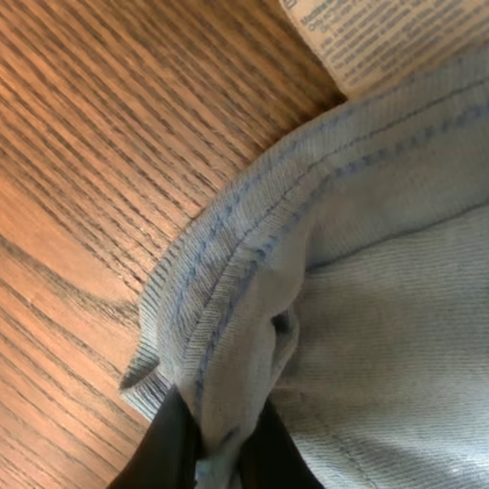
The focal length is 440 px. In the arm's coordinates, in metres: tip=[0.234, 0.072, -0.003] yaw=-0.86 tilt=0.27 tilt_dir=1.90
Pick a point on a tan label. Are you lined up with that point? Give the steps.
Tan label: at (379, 40)
Going straight down, the gripper lands at: (224, 380)
Gap right in the picture ≈ 0.026 m
Gap up in the picture ≈ 0.071 m
Picture right, in the arm's axes = (cos(yaw), sin(yaw)) = (cos(-0.86), sin(-0.86)) = (0.652, -0.758)
Picture up, in the arm's axes = (-sin(yaw), cos(yaw)) = (0.758, 0.652)
Move = gap right × picture right + gap up × picture up = 0.026 × (0.652, -0.758) + 0.071 × (0.758, 0.652) = (0.071, 0.027) m
New position = tip + move = (0.234, 0.072) + (0.071, 0.027) = (0.305, 0.099) m
Distance to move = √(0.071² + 0.027²) = 0.076 m
Lined up (within 0.02 m)? 0.076 ≥ 0.02, so no
